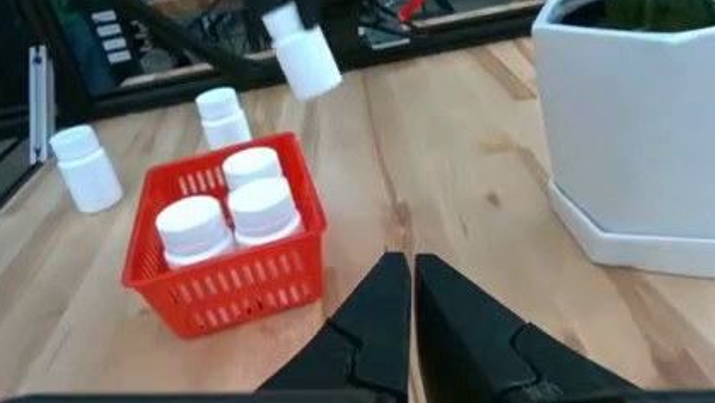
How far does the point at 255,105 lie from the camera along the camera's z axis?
26.38 inches

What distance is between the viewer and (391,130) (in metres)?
0.534

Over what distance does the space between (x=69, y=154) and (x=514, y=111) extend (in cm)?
40.2

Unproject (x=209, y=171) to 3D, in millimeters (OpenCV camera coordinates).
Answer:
(-111, -23, 420)

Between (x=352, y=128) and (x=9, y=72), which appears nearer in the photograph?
(x=352, y=128)

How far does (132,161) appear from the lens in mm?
593

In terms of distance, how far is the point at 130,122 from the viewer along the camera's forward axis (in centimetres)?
70.6

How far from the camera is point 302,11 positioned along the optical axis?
413mm

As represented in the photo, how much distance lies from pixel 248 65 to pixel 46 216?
318 mm

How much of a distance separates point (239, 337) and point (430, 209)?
0.536 ft

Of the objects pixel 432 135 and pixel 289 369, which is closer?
pixel 289 369

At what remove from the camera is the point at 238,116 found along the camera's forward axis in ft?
1.664

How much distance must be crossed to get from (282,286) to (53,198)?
0.339 metres

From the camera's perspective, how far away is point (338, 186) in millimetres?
461

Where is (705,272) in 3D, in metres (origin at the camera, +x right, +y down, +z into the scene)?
(0.187, 0.038, 0.293)

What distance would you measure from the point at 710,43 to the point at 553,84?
82 mm

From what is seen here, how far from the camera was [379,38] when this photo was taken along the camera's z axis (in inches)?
28.38

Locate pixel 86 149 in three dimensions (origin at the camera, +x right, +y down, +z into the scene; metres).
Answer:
(-0.236, -0.046, 0.485)

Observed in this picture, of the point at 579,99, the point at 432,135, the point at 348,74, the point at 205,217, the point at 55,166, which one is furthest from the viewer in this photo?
the point at 348,74

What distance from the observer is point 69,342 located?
35.5 cm

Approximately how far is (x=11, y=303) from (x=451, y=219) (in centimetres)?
32.1

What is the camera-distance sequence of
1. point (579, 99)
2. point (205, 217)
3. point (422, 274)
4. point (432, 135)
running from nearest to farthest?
point (422, 274) < point (579, 99) < point (205, 217) < point (432, 135)

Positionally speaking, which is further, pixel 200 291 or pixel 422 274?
pixel 200 291
